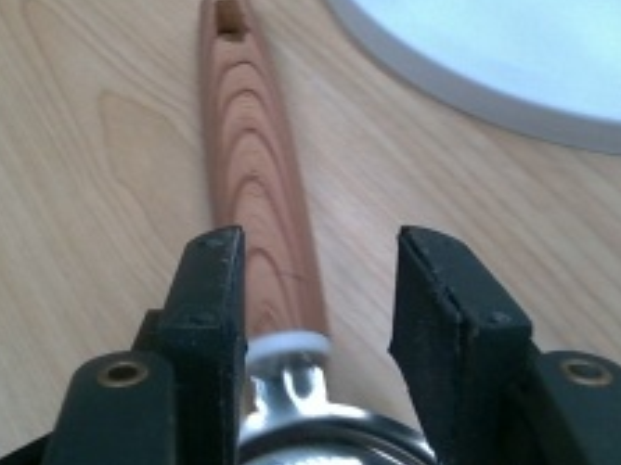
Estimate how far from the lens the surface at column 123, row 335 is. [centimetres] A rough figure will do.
15cm
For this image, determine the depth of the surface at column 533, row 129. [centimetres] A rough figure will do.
16cm
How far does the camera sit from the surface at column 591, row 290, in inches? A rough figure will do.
6in
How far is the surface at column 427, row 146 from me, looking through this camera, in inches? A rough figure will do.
7in
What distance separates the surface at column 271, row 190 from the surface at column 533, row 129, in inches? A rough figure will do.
3in
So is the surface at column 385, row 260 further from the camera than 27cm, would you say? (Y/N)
N
